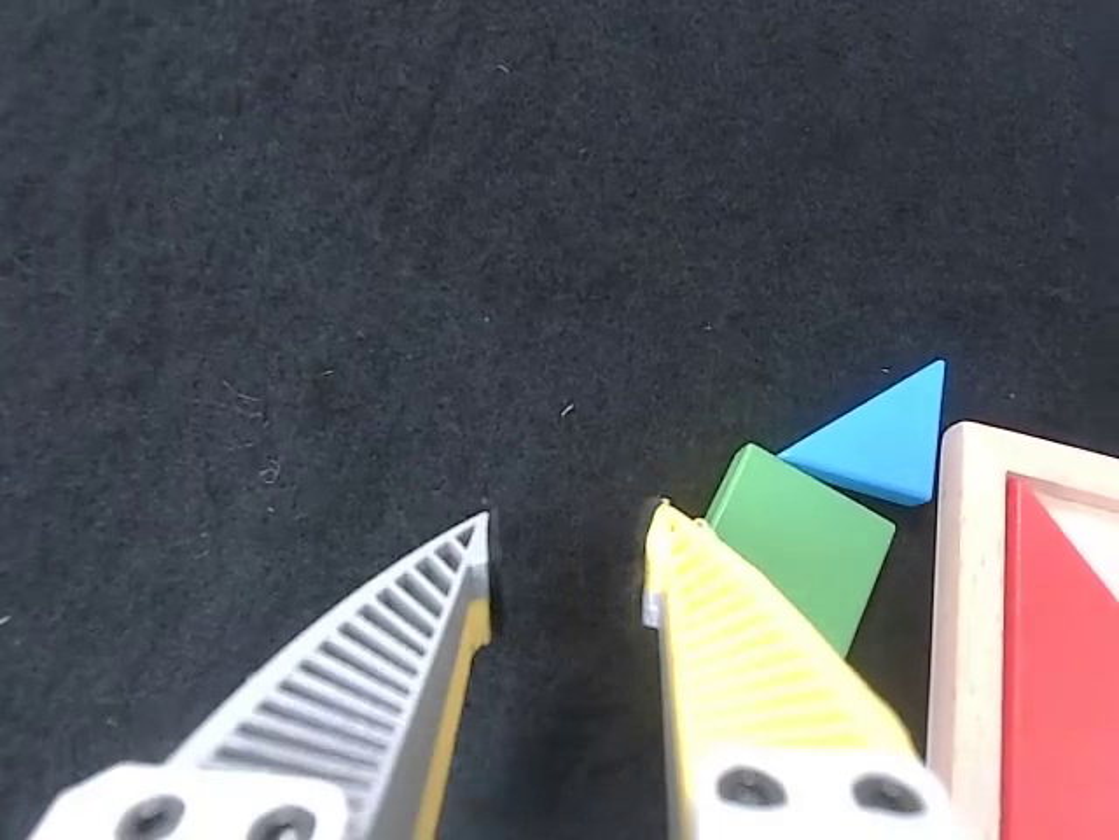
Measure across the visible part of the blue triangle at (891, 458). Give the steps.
True size ≈ 2.4 cm
Opposite edges: (860, 406), (919, 505)
Size in pixels = √((919 - 860)² + (505 - 406)²) = 115 px
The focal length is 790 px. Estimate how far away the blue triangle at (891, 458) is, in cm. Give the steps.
Distance from the camera = focal length · true size / size in pixels = 790 · 2.4 / 115 = 16.5 cm
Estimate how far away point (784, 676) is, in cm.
9.5
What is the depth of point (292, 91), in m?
0.190
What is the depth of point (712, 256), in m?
0.189
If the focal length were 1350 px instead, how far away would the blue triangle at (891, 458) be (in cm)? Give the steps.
Distance from the camera = focal length · true size / size in pixels = 1350 · 2.4 / 115 = 28.2 cm
